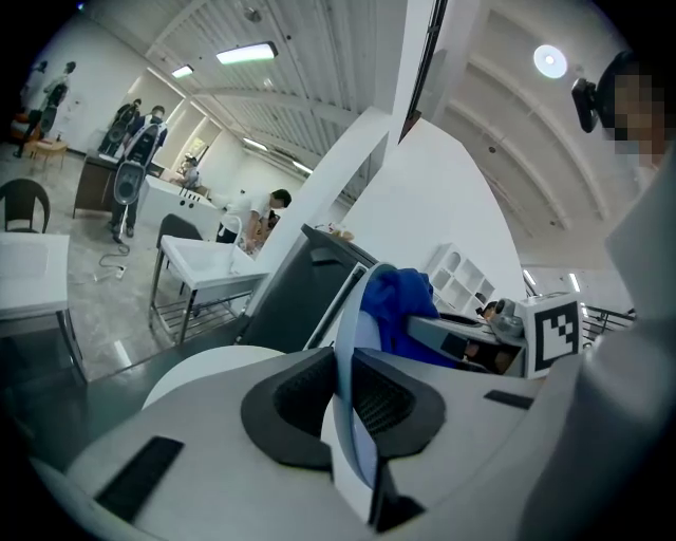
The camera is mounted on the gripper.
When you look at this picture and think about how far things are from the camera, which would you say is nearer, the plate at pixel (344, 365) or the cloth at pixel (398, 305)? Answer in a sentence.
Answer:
Between the plate at pixel (344, 365) and the cloth at pixel (398, 305), the lens is nearest to the plate.
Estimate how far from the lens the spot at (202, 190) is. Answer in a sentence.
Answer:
The spot at (202, 190) appears at a camera distance of 298.1 centimetres.
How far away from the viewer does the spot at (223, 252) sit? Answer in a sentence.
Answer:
Measured from the camera, the spot at (223, 252) is 109.5 centimetres away.
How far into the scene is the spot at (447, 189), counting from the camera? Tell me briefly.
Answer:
The spot at (447, 189) is at a depth of 188.4 centimetres.
